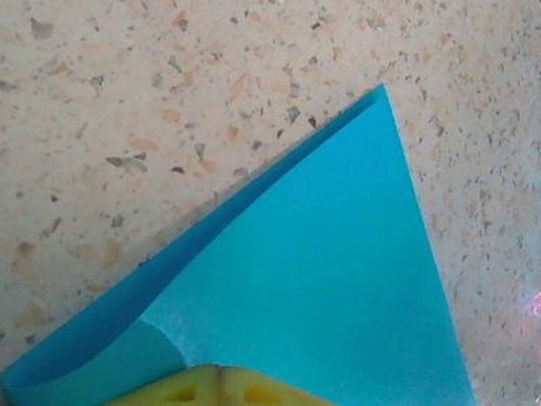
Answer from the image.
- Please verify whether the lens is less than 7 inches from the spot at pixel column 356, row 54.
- yes
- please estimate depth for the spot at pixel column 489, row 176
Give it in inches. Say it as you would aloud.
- six inches
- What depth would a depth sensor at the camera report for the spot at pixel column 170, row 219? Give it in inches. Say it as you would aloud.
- three inches
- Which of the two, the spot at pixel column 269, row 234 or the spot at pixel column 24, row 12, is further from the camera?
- the spot at pixel column 269, row 234
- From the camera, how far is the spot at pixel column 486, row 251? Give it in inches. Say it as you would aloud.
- six inches
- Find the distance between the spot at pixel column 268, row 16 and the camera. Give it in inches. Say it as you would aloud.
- four inches
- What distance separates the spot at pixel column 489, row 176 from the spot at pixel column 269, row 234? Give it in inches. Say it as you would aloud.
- three inches
